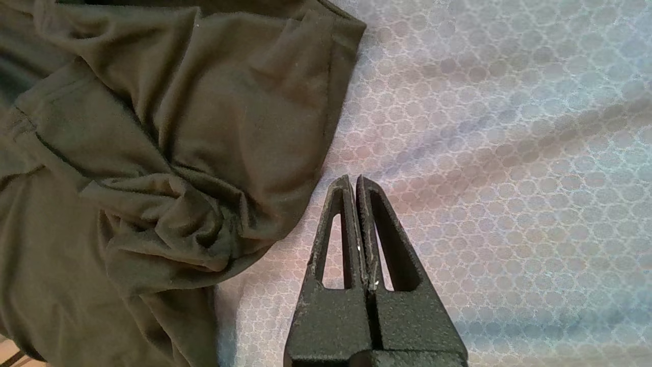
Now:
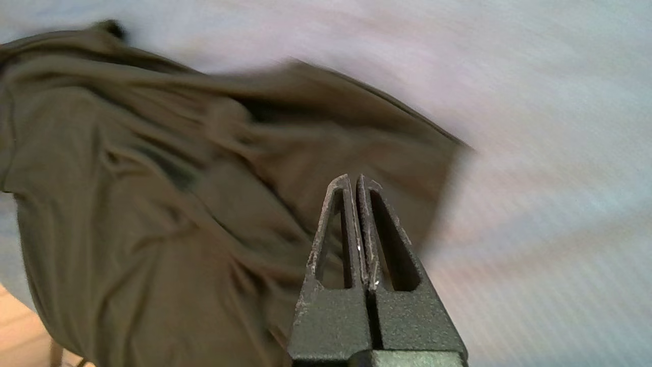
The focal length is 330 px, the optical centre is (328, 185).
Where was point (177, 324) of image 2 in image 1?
[53, 278]
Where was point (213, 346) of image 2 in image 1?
[92, 302]
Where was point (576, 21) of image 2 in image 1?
out of view
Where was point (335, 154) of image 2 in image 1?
[193, 47]
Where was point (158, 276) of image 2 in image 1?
[26, 222]
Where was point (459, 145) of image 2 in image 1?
[351, 22]
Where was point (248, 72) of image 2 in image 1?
out of view
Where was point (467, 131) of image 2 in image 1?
[365, 4]
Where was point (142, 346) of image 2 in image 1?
[24, 305]
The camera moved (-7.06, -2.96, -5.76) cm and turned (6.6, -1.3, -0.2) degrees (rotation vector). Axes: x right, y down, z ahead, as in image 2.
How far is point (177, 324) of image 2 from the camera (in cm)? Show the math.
In image 1: (53, 278)
Lens distortion: small
Corrected for the turn = (53, 278) rotated by (-6.6, 1.3, 0.2) degrees = (54, 317)
Disparity in x = 54 - 177 = -123 px
Pixels from centre = 54 - 328 = -274 px
Depth = (focal length * move right - pixels from centre * move ahead) / disparity = (330 * (-7.06) - (-274) * (-5.76)) / (-123) = (-2329.8 - 1578.24) / (-123) = -3908.04 / (-123) = 31.8 cm
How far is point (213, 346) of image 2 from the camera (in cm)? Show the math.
In image 1: (92, 302)
Lens distortion: small
Corrected for the turn = (92, 302) rotated by (-6.6, 1.3, 0.2) degrees = (92, 344)
Disparity in x = 92 - 213 = -121 px
Pixels from centre = 92 - 328 = -236 px
Depth = (focal length * move right - pixels from centre * move ahead) / disparity = (330 * (-7.06) - (-236) * (-5.76)) / (-121) = (-2329.8 - 1359.36) / (-121) = -3689.16 / (-121) = 30.5 cm
